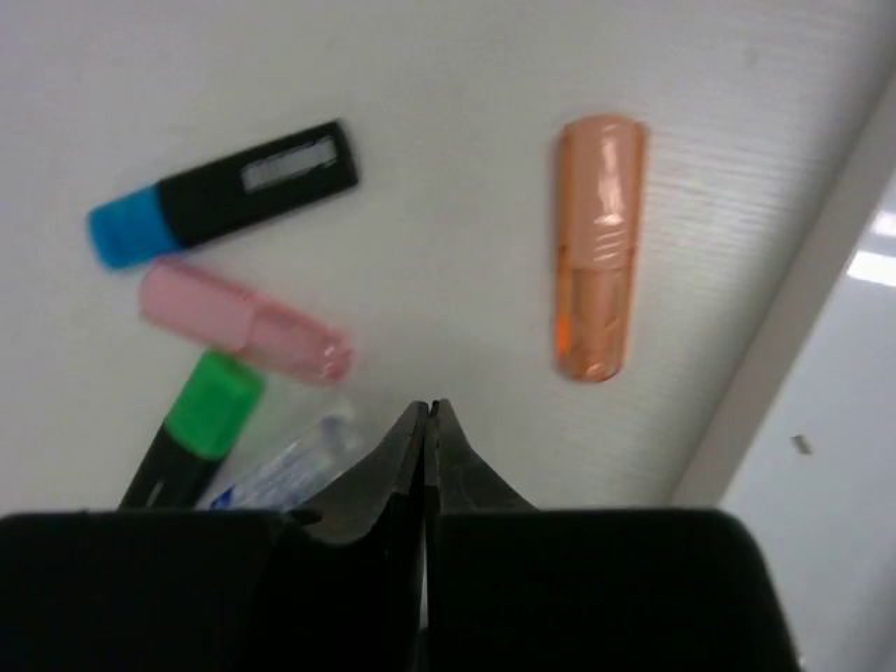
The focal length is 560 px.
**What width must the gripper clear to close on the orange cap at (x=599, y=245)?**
2.5 cm

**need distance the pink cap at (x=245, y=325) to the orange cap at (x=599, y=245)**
12.6 cm

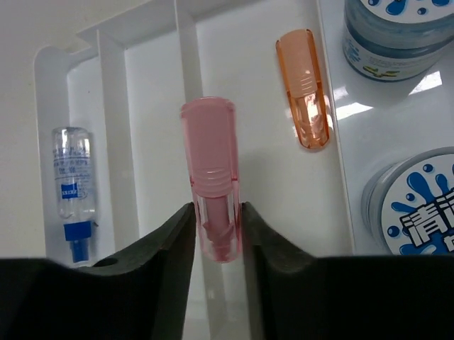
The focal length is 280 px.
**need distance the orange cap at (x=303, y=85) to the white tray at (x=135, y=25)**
16.2 cm

